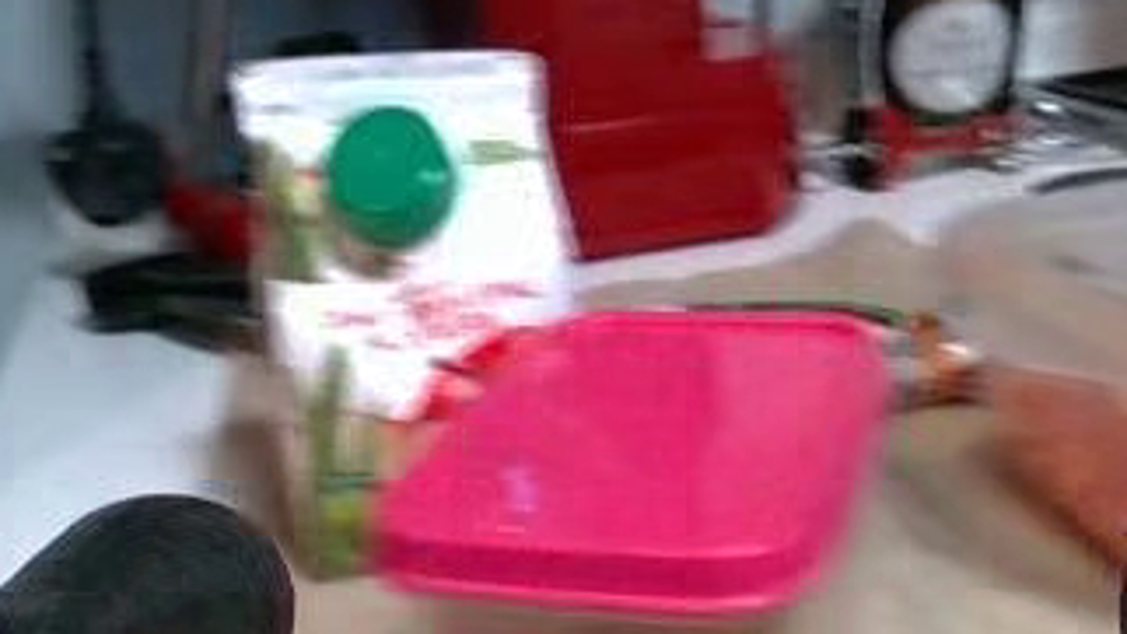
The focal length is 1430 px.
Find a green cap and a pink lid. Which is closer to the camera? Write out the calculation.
Green cap: pixel (390, 176), depth ~ 29.1 cm
Pink lid: pixel (663, 460), depth ~ 21.3 cm
Compare the depths: 21.3 < 29.1
Answer: pink lid
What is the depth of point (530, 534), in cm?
20.0
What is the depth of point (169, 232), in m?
0.604
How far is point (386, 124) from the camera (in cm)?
29.3
